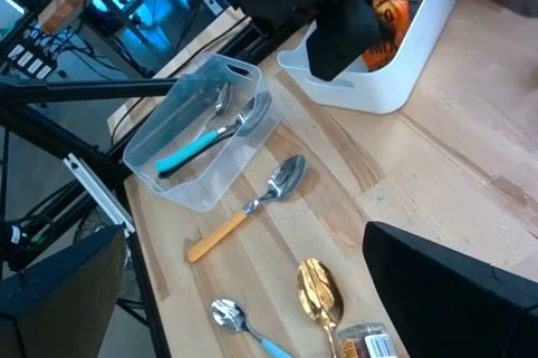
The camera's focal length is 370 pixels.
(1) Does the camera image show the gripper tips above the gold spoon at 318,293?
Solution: Yes.
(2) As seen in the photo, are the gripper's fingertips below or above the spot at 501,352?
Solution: The gripper's fingertips appear above the spot at 501,352 in the photo.
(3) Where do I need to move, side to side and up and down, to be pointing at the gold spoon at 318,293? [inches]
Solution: Lining up the fingers on the gold spoon at 318,293 means moving them 3.2 inches to the right and 6.3 inches down.
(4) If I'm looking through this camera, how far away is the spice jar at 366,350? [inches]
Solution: The spice jar at 366,350 sits 11.1 inches from the camera.
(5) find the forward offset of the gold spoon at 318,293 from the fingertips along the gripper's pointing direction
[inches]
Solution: The forward distance from the fingertips along the gripper's axis to the gold spoon at 318,293 is 7.2 inches.
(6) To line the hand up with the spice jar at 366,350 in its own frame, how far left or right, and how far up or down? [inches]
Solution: The alignment correction needed for the spice jar at 366,350 in gripper coordinates is 4.1 inches to the right and 6.6 inches down.
